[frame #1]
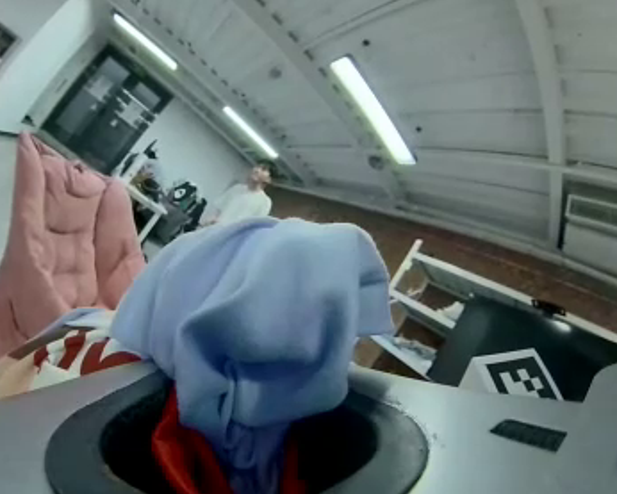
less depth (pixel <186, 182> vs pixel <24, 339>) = pixel <24, 339>
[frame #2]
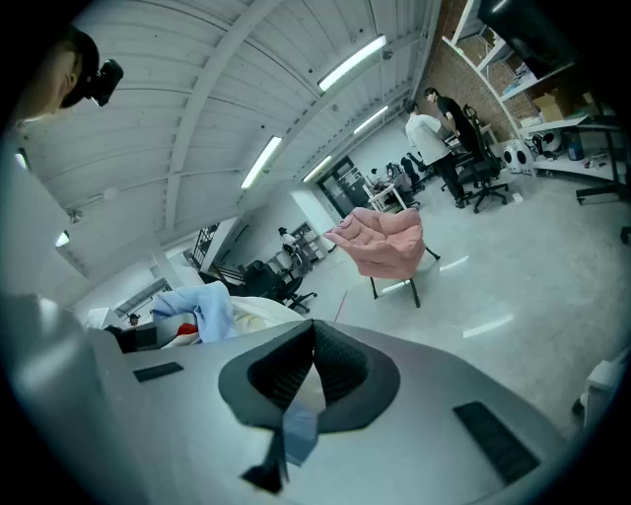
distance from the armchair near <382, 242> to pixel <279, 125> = 2.77 metres
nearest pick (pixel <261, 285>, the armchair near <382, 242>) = the armchair near <382, 242>
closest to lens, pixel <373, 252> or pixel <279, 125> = pixel <373, 252>
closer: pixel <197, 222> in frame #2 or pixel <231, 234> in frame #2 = pixel <197, 222> in frame #2
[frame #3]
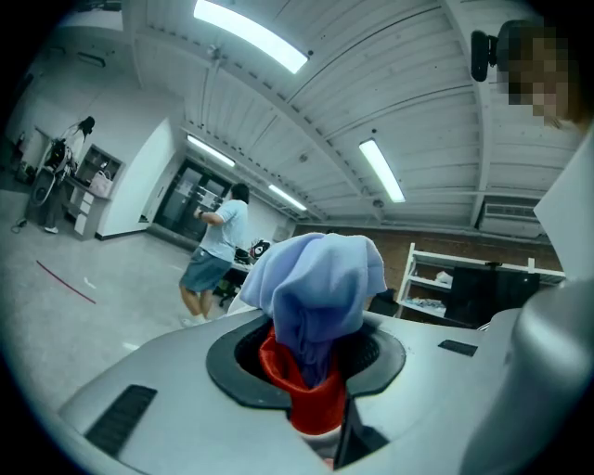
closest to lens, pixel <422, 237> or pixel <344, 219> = pixel <422, 237>
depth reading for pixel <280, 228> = 4.77 metres
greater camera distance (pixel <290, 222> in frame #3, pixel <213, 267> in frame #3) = pixel <290, 222> in frame #3
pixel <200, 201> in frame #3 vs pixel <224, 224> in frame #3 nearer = pixel <224, 224> in frame #3
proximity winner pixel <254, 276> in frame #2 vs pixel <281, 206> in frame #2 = pixel <254, 276> in frame #2
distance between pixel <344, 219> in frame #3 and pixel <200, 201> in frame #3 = 4.44 metres
